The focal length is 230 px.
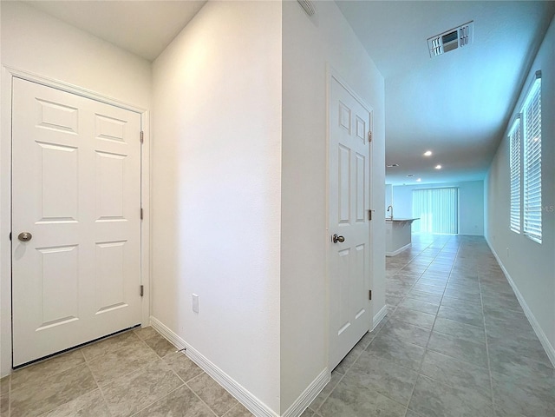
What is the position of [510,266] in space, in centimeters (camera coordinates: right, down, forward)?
(372, 92, 369)

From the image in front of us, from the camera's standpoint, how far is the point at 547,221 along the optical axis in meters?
1.93

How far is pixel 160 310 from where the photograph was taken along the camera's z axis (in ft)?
7.07

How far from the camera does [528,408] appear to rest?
1315 mm

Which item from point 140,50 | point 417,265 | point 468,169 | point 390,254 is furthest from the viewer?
point 468,169

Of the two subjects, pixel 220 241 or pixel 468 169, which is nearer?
pixel 220 241

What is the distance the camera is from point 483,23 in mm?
1764

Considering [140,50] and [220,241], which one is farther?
[140,50]

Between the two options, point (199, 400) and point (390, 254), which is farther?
point (390, 254)

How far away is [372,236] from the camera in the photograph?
7.13 ft

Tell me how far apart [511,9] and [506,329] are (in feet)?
8.77

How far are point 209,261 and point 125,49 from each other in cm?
211

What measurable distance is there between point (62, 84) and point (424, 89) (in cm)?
358

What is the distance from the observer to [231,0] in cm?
146

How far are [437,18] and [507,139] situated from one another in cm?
373

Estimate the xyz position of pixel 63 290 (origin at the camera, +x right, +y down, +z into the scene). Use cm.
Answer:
(-169, 65, 183)

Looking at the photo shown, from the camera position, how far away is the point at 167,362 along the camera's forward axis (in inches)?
67.6

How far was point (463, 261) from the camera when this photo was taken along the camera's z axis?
5094 millimetres

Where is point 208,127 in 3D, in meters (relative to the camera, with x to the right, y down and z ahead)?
(-0.48, -0.57, 1.62)

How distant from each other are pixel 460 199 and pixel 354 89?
39.3 feet

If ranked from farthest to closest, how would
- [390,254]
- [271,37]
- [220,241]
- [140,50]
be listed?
[390,254] > [140,50] > [220,241] > [271,37]

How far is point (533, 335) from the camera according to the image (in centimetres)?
209

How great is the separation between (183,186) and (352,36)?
71.4 inches
